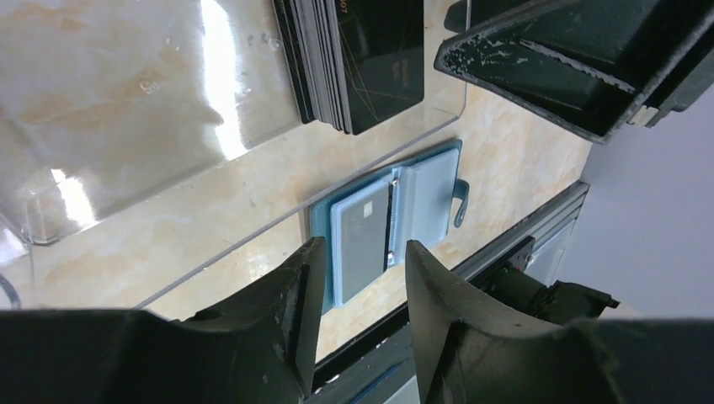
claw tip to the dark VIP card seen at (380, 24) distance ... 101 millimetres
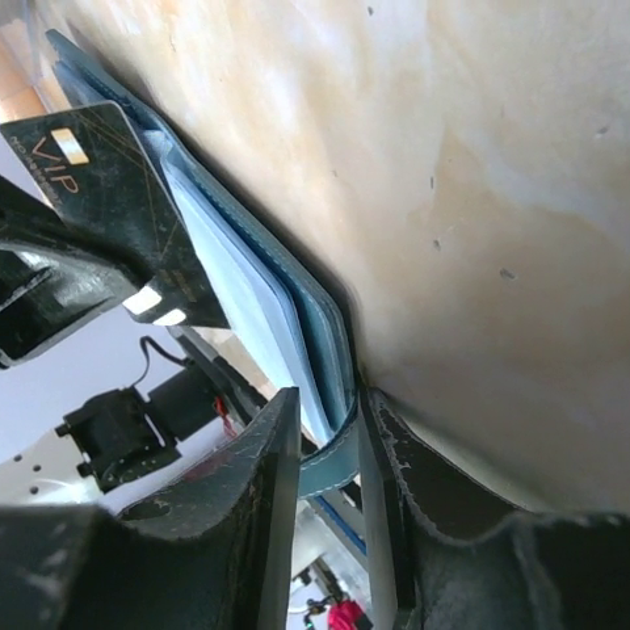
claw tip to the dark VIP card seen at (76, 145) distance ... 106 millimetres
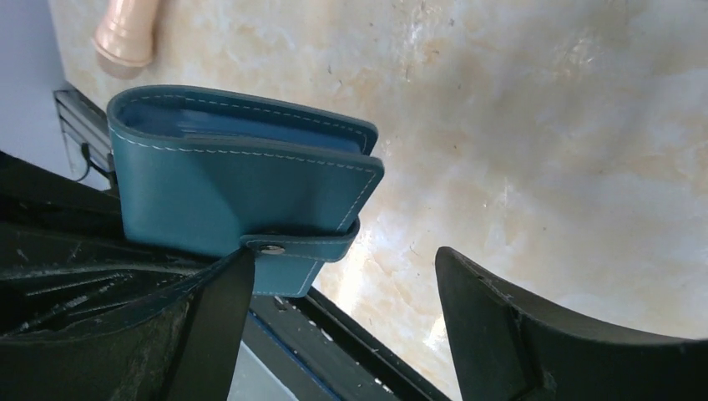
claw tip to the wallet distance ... 60 millimetres
